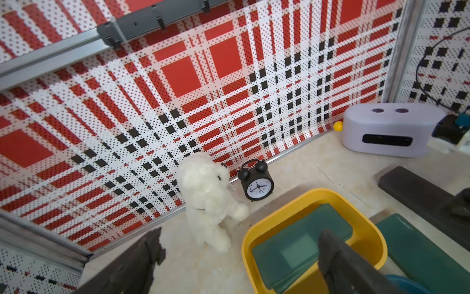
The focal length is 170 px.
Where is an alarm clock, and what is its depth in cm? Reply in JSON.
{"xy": [255, 177], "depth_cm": 44.1}
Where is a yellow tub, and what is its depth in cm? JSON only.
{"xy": [366, 241], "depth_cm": 32.4}
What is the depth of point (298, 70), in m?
0.49
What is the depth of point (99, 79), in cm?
33.5
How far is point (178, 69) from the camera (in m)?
0.38
